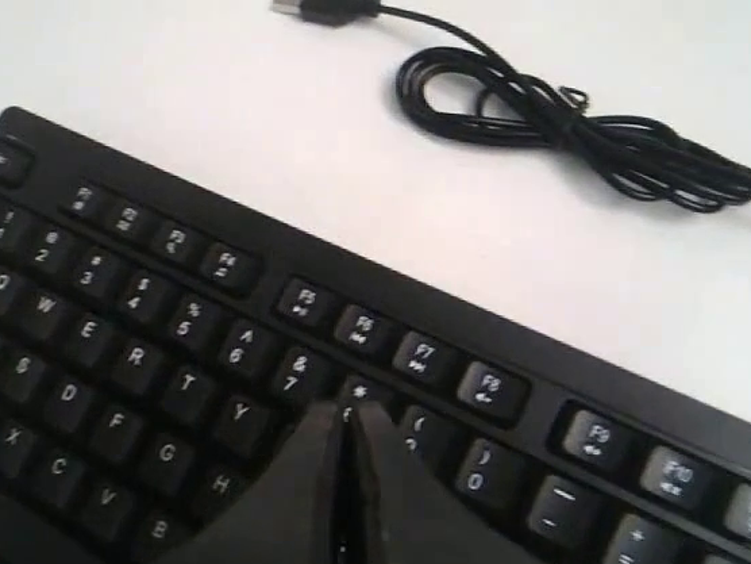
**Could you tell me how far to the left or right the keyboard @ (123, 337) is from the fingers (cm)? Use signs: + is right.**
-6.6

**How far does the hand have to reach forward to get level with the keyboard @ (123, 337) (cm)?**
8.8

